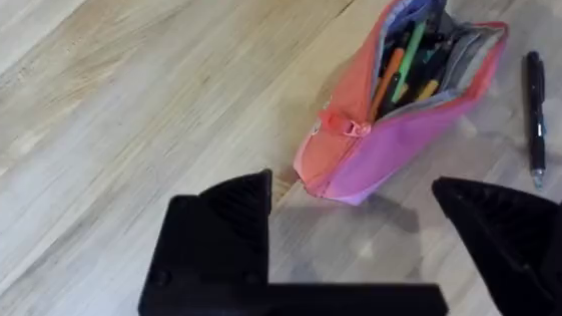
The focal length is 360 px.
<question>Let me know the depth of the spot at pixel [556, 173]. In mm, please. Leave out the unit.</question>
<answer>373</answer>
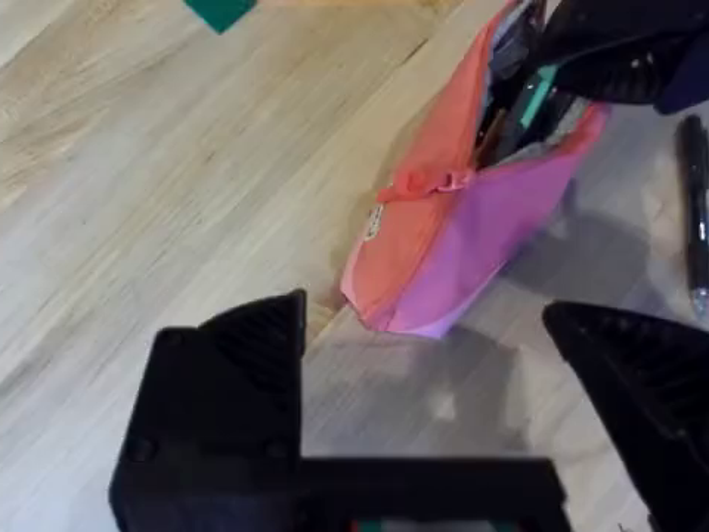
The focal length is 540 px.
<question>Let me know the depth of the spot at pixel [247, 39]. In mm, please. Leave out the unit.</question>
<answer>415</answer>
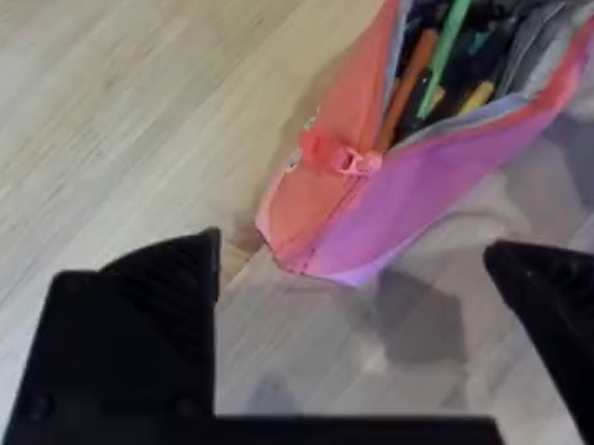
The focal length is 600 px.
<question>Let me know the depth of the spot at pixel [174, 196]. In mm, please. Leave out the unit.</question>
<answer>370</answer>
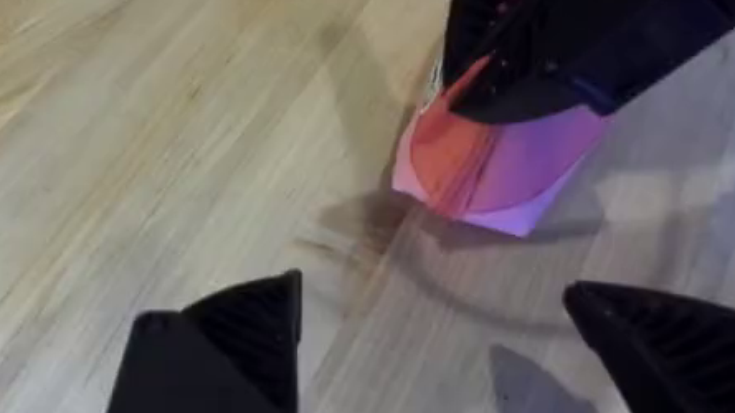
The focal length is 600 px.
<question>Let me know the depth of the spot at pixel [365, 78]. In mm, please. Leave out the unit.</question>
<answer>370</answer>
